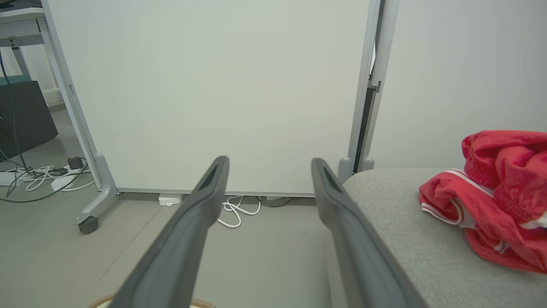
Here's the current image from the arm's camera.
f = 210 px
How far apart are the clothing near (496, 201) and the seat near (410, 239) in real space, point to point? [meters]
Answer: approximately 0.107 m
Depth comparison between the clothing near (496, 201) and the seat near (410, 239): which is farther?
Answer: the seat
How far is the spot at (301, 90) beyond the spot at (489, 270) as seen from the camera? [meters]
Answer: approximately 0.433 m
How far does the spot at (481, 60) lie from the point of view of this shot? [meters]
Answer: approximately 0.565 m
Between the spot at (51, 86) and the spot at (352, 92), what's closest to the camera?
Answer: the spot at (352, 92)
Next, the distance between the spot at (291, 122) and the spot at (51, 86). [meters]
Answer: approximately 3.123 m
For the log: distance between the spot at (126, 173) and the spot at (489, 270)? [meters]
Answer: approximately 1.041 m
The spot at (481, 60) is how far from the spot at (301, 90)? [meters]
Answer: approximately 0.525 m
